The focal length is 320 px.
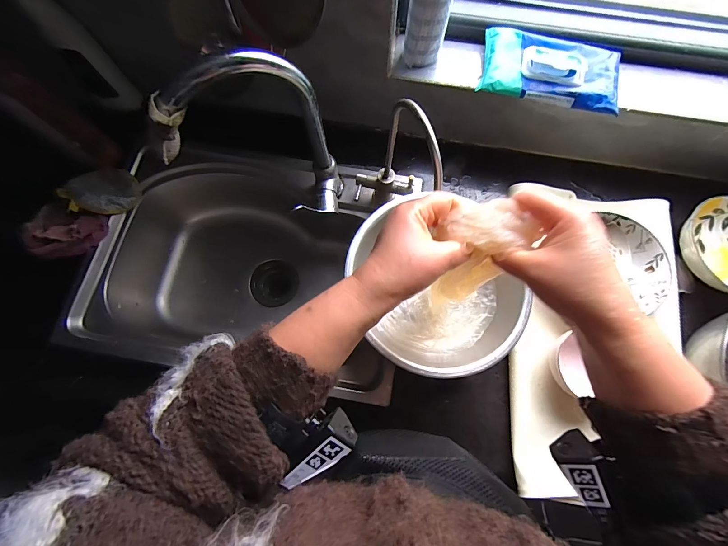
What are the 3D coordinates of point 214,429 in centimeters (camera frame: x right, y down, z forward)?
(-9.8, 10.3, 20.9)

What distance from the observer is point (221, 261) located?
28.95 inches

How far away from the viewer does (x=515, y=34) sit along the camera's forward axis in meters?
0.52

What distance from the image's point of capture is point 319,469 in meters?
0.25

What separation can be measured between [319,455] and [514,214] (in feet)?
0.80

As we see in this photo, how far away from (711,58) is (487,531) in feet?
2.86

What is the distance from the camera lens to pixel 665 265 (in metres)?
0.51

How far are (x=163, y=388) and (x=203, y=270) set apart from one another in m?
0.56

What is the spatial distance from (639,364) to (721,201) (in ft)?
2.00

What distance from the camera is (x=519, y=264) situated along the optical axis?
0.23m

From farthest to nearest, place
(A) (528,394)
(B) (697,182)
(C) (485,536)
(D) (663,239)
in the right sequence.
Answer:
(B) (697,182) → (D) (663,239) → (A) (528,394) → (C) (485,536)

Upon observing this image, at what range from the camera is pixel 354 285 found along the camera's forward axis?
0.808ft

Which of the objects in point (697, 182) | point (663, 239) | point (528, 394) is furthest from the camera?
point (697, 182)

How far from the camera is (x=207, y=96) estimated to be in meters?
0.56

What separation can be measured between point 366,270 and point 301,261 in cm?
54.2

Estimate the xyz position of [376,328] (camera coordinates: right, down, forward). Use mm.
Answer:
(21, 92, 530)

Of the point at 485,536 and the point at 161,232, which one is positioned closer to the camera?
the point at 485,536

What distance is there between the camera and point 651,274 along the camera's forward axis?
52.4cm

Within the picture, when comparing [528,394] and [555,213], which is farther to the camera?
[528,394]

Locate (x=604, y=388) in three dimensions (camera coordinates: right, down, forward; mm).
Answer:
(173, 83, 228)

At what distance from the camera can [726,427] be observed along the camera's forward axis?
0.624 feet

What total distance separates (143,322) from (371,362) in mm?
481
